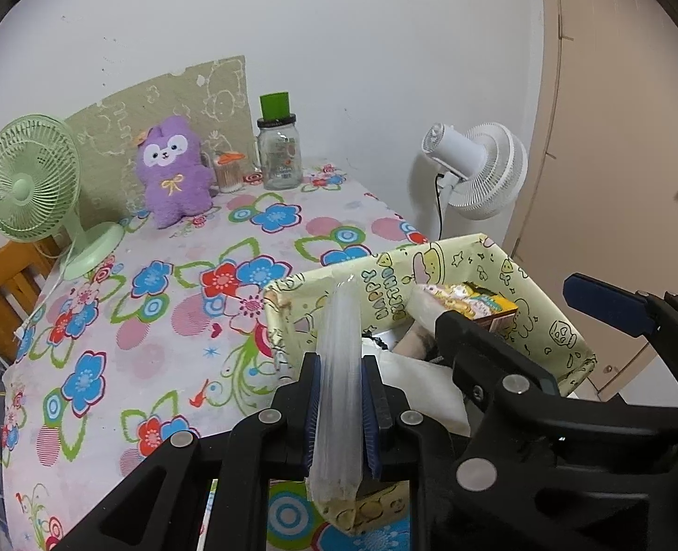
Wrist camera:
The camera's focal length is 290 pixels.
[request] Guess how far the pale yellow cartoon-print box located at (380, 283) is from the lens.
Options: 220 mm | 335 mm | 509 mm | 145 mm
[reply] 220 mm
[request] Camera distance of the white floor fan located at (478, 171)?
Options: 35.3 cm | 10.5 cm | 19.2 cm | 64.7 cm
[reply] 64.7 cm
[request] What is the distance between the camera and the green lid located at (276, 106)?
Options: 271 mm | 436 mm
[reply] 436 mm
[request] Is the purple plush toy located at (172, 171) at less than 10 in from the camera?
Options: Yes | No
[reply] No
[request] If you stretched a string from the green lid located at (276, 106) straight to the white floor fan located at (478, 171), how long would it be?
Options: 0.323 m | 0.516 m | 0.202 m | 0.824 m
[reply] 0.516 m
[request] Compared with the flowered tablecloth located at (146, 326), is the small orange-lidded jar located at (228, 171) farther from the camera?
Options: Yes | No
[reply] Yes
